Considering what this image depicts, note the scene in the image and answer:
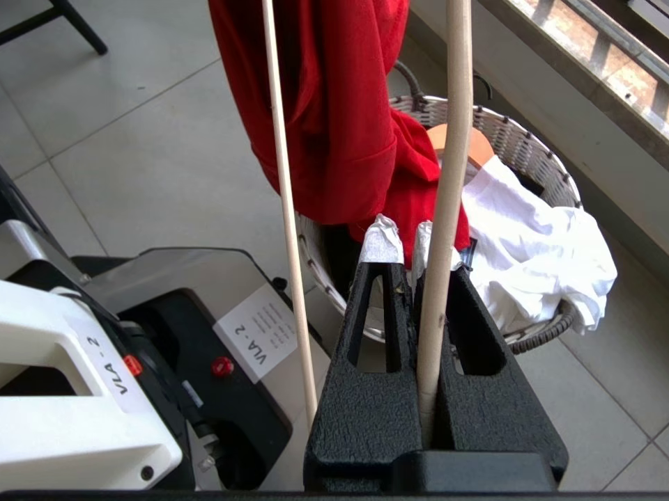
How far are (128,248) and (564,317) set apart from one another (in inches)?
32.78

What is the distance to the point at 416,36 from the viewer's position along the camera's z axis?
3.441ft

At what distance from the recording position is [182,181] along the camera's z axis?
0.992m

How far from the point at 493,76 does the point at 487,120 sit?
0.359 m

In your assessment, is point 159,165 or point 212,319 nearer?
point 212,319

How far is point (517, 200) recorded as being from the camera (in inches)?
21.55

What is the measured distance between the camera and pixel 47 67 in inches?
44.20

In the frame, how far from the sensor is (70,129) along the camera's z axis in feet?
3.475

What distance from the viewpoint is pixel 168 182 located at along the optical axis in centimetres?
99.5

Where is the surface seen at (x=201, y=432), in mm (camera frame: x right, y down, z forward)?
(-137, 188, 479)

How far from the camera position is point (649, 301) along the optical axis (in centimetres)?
82.1

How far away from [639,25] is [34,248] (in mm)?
843

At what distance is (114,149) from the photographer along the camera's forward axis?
103.2cm

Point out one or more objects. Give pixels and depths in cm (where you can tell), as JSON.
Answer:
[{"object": "basket", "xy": [534, 149], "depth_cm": 58.8}, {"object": "hanger wire", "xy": [450, 138]}]

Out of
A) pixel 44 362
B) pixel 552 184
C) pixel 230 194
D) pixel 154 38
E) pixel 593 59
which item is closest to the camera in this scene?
pixel 44 362

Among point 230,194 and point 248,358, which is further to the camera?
point 230,194

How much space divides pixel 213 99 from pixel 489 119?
2.236 feet

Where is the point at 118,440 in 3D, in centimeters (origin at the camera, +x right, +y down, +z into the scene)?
(-15.0, 13.3, 32.7)
